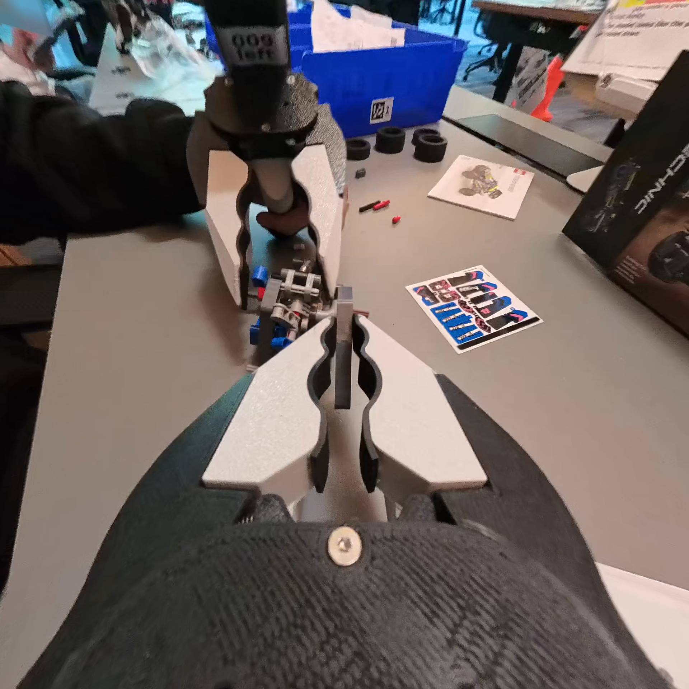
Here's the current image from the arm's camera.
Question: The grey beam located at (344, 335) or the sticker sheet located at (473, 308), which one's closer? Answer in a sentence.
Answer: Between the grey beam located at (344, 335) and the sticker sheet located at (473, 308), the nearer to the camera turns out to be the grey beam.

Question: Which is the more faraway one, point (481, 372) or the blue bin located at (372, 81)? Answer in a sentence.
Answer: Measured from the camera, the farther of point (481, 372) and the blue bin located at (372, 81) is the blue bin located at (372, 81).

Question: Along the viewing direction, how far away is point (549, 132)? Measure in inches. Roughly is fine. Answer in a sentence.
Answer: Point (549, 132) sits 20 inches from the camera.

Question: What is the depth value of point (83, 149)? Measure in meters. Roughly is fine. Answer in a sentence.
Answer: The distance between the lens and point (83, 149) is 0.26 meters.

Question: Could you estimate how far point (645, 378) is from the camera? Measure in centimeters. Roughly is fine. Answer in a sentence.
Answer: From where the picture was taken, point (645, 378) is about 21 centimeters away.

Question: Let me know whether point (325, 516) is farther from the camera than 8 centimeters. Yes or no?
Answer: Yes.

